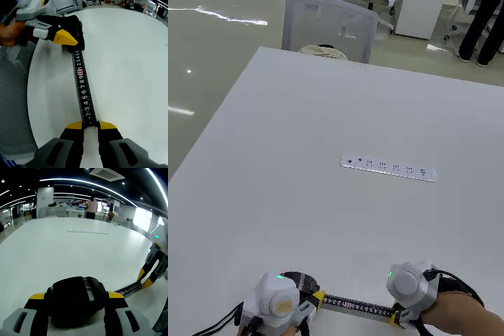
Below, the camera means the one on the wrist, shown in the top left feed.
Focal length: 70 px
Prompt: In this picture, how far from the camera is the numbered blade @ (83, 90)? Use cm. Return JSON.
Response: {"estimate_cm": 12.8}

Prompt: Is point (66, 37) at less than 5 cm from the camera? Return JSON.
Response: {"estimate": false}

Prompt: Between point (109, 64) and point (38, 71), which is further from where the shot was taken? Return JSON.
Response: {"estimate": "point (38, 71)"}

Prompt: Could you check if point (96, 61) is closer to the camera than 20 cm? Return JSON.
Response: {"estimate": true}

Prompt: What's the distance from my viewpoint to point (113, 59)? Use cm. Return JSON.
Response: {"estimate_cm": 15.0}

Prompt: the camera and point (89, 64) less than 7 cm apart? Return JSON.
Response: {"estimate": false}

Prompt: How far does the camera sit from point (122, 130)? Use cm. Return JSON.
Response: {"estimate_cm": 10.4}

